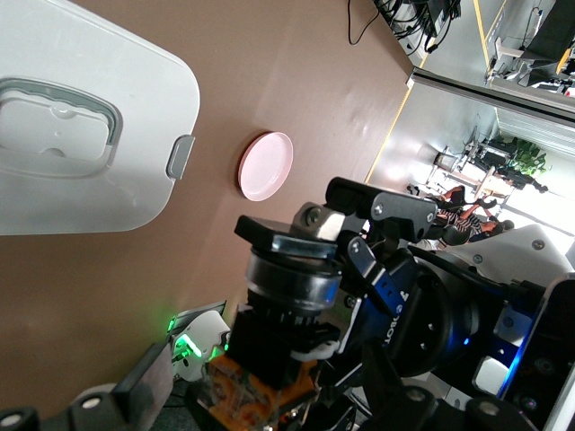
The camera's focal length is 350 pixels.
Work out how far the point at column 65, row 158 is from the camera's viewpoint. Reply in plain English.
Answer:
About 370 mm from the camera.
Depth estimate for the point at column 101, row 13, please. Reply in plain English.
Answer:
That's 469 mm.
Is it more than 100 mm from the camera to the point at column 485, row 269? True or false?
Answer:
True.
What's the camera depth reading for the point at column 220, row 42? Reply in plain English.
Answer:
The depth is 631 mm.
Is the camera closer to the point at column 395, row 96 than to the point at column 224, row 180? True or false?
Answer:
False.
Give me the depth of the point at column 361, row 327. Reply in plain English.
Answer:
Maybe 195 mm.
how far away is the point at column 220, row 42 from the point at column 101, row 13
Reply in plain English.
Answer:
It comes to 212 mm.
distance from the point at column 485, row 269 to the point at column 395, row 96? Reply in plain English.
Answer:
Around 1233 mm.
